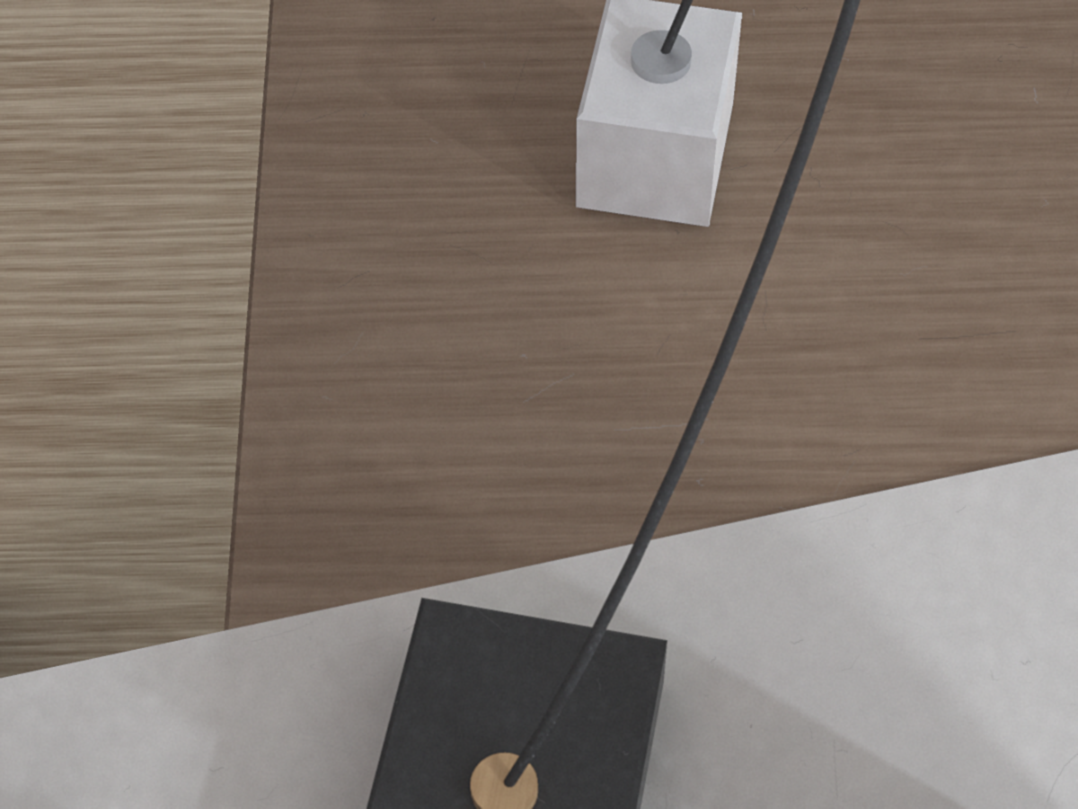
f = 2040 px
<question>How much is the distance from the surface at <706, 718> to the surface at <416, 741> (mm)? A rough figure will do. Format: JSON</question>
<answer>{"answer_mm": 104}</answer>
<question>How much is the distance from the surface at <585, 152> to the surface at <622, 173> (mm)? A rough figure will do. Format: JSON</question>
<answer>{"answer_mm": 17}</answer>
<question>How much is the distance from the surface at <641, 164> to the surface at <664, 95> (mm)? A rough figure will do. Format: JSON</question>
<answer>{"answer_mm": 28}</answer>
